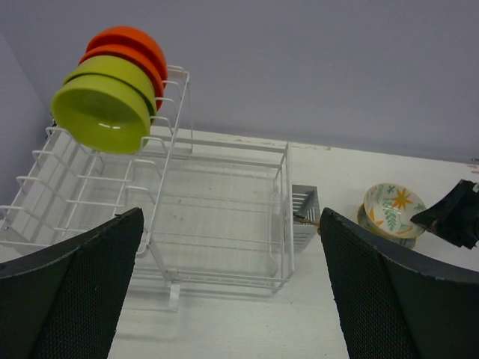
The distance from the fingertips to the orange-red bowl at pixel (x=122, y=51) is 309 millimetres.
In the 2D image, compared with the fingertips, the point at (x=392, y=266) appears lower.
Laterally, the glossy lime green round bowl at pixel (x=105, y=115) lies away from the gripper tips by 165 millimetres left.
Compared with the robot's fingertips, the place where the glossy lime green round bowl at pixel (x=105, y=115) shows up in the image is higher.
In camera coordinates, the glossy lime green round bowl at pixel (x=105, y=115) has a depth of 366 millimetres.
